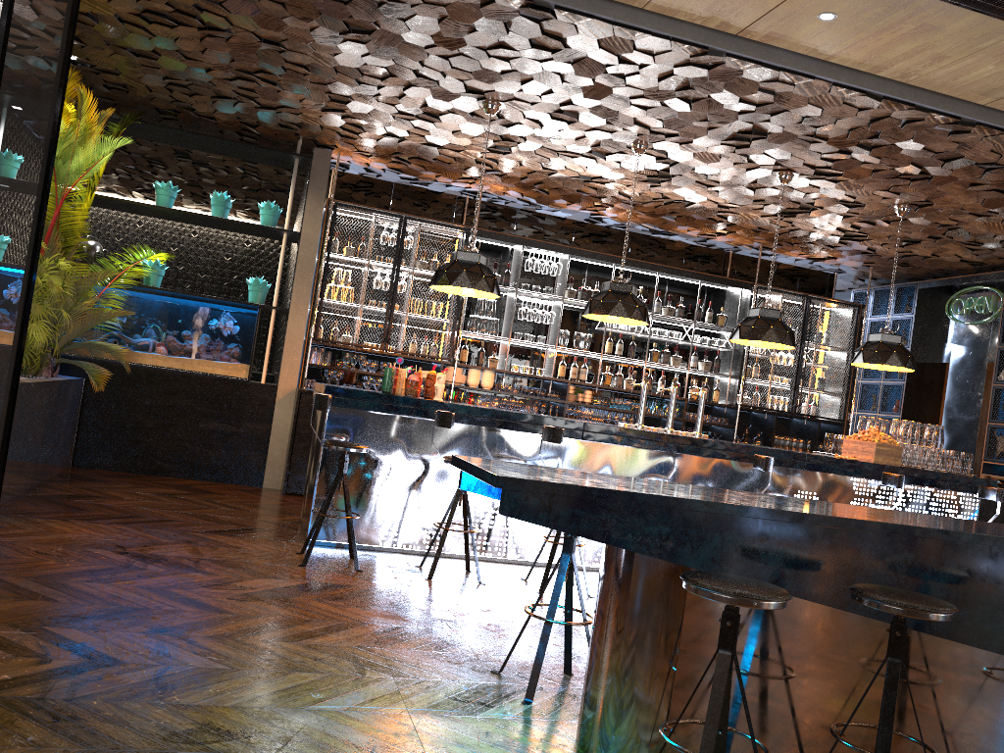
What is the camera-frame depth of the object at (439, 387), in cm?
673.5
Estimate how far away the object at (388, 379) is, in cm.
661.6
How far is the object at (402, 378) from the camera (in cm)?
687.2
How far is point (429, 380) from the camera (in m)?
6.804
